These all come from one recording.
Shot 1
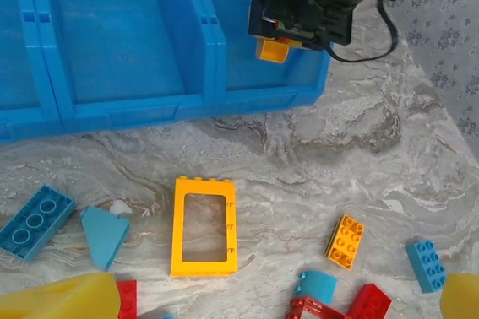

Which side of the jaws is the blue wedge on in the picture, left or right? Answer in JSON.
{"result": "left"}
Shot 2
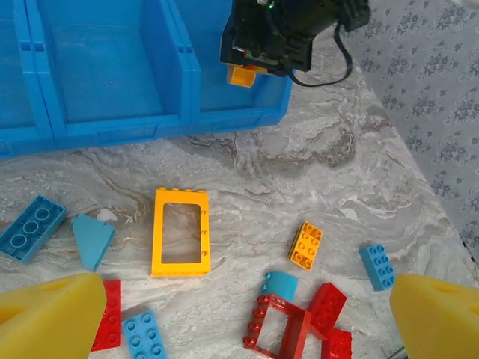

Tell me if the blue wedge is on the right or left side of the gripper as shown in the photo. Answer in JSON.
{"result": "left"}
